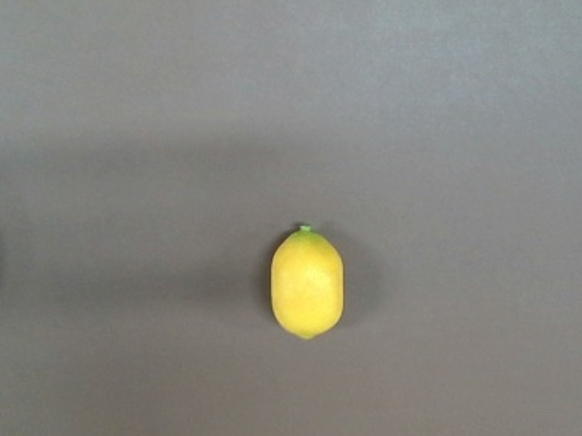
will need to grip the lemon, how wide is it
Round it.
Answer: The width of the lemon is 6 cm.
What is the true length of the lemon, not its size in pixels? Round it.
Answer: Measured end to end, the lemon is approximately 9 cm.
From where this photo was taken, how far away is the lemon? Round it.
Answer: The camera sees the lemon at a depth of 49 cm.
